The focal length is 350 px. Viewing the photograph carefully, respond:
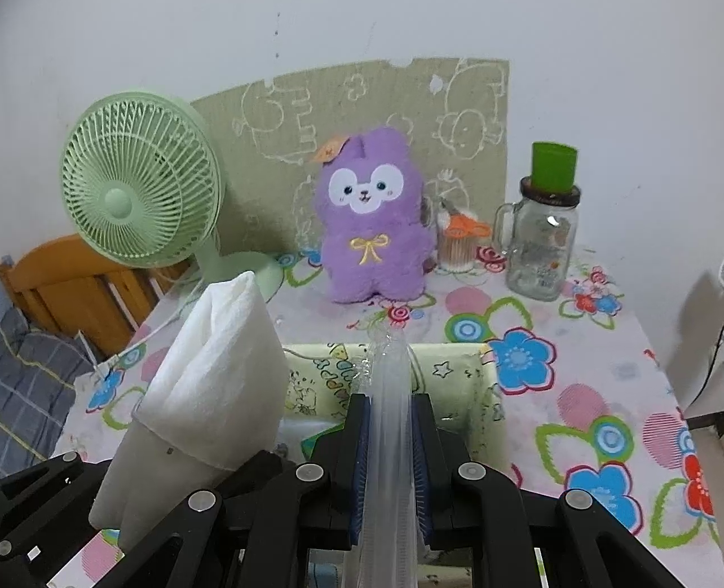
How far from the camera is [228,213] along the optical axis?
54.8 cm

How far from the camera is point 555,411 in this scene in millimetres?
267

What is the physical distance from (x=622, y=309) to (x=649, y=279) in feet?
0.78

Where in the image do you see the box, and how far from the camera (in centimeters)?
(464, 383), 23.7 centimeters

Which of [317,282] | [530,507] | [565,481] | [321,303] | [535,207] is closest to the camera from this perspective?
[530,507]

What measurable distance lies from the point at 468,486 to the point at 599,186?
0.52 metres

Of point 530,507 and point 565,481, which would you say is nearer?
point 530,507

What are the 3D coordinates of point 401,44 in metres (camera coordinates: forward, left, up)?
(0.360, -0.044, 0.323)

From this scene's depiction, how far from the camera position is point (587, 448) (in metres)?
0.23

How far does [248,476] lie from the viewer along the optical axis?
0.313ft

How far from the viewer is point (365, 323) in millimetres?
406

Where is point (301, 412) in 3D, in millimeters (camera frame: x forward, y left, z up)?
(282, 53, -101)

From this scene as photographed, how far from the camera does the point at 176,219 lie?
32.0 centimetres

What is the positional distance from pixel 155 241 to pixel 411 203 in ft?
0.98

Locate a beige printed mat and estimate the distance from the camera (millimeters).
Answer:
(369,95), 410 millimeters

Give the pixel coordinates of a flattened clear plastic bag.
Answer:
[388, 439]

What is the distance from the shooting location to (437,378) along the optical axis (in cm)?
23.7

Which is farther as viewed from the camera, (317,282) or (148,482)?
(317,282)

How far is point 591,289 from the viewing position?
39.3cm

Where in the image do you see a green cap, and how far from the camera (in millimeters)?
[554,168], 306 millimeters

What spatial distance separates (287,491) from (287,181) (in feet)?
1.62
